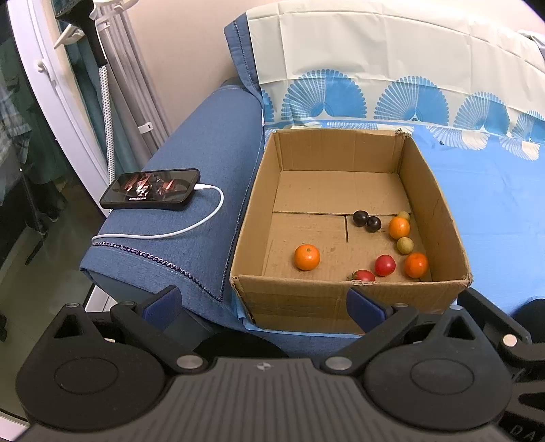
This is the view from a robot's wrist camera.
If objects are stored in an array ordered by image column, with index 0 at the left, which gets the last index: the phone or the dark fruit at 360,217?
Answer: The dark fruit.
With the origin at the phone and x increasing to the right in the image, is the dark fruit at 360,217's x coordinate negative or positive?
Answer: Positive.
